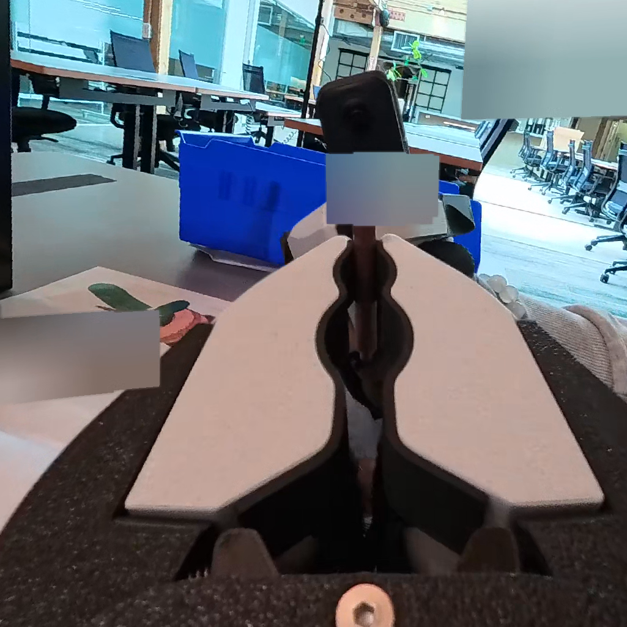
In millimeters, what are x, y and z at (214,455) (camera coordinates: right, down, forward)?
(-13, 20, 75)

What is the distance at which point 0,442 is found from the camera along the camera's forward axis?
0.234 meters

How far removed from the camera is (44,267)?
0.417 metres

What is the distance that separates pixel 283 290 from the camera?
0.106 m

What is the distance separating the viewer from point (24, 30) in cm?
482.4

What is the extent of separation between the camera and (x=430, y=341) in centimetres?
8.9

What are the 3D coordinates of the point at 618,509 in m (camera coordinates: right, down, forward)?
(0.039, 0.025, 0.061)

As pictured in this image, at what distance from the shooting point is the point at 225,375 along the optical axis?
0.087 meters

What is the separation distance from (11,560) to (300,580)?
0.117 ft

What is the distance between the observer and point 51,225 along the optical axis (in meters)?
0.511

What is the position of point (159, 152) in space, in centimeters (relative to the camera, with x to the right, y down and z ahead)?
(-115.4, -126.1, 385.4)

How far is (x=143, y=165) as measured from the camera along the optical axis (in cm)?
358.5

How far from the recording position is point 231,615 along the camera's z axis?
5.4 centimetres
